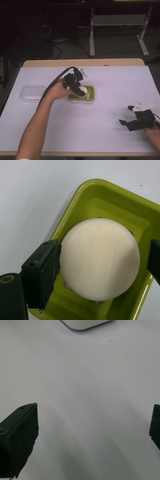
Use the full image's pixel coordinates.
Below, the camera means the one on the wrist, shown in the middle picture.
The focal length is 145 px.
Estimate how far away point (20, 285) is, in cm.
6.1
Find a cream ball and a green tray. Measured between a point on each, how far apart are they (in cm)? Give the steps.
Cream ball: pixel (100, 259), depth ≈ 10.7 cm
Green tray: pixel (153, 216), depth ≈ 13.6 cm
Offset across the image ≈ 6.3 cm
Depth offset = 13.6 - 10.7 = 2.9 cm
Total distance = sqrt(offset across the image^2 + depth offset^2) = sqrt(6.3^2 + 2.9^2) = 6.9 cm
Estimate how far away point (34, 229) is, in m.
0.163
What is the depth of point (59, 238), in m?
0.127
